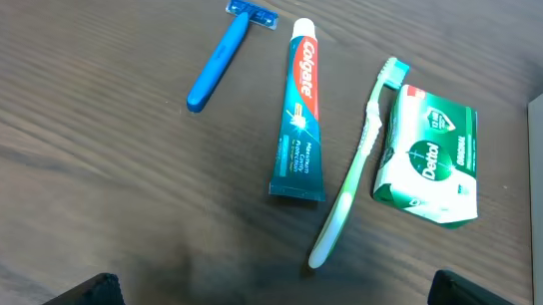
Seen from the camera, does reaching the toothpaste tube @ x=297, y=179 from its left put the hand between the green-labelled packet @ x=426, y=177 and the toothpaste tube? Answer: No.
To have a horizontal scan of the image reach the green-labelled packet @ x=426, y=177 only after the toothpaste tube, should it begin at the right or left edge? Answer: Left.
